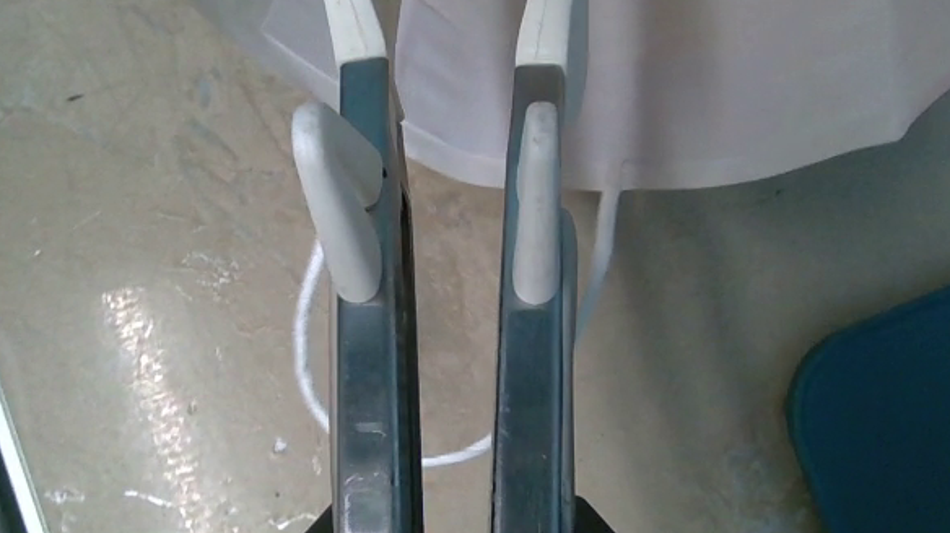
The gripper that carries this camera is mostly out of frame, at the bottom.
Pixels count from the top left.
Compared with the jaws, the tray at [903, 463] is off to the right.
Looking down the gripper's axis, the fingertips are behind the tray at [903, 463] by 12.5 centimetres.
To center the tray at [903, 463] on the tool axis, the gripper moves 17.6 centimetres to the right and 9.4 centimetres down.
